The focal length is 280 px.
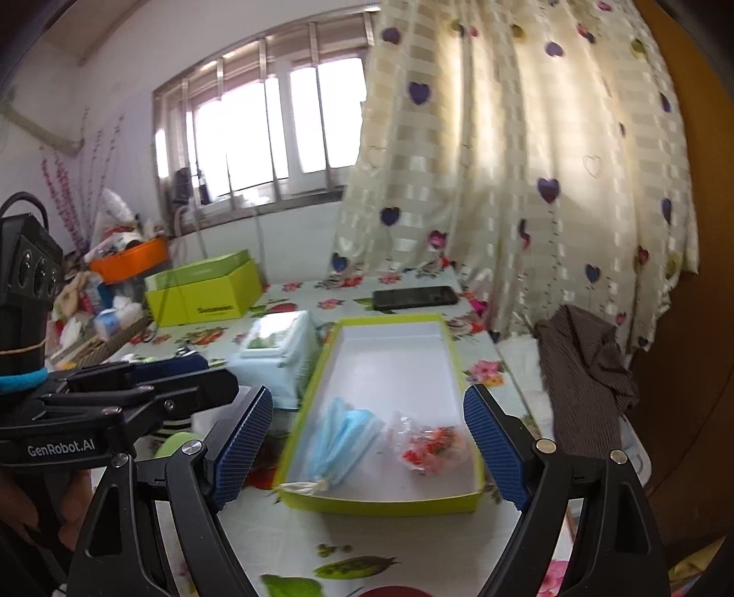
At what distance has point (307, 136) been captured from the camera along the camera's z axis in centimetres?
63.8

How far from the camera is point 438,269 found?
623 millimetres

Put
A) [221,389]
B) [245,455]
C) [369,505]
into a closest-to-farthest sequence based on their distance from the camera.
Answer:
1. [245,455]
2. [221,389]
3. [369,505]

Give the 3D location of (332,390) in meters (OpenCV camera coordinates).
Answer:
(-0.040, 0.092, 0.323)

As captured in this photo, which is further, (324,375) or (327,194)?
(327,194)

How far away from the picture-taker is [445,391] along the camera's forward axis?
11.71 inches

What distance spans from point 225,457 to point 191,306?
1.974ft

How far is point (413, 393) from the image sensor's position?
304mm

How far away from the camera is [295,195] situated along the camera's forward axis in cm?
66.7

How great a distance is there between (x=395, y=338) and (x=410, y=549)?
0.297 m

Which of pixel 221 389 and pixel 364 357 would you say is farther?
pixel 364 357

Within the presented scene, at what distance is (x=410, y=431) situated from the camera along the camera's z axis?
24.6 centimetres

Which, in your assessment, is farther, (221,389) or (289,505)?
(289,505)

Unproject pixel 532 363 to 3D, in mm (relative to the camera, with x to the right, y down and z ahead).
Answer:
(344, 105, 507)

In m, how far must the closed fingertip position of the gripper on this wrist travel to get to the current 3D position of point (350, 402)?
0.184

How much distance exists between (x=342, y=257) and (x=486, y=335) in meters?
0.390

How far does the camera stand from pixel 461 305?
49.3 centimetres

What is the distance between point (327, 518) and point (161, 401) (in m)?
0.160

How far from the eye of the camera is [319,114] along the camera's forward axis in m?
0.544

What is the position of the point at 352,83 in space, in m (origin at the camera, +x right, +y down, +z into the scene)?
(-0.038, -0.614, 0.574)

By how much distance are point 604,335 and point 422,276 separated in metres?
0.446

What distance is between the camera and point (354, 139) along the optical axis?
25.40 inches

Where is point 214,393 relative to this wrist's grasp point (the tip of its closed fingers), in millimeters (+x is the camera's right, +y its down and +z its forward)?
(-75, 3, -12)

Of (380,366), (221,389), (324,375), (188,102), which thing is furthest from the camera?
(188,102)

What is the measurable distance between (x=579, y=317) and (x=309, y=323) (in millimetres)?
552

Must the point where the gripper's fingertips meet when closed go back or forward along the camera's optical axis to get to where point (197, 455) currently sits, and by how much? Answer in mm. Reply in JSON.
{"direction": "back", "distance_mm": 65}

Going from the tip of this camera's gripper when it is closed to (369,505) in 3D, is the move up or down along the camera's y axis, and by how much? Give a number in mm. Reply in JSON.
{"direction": "down", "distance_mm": 97}
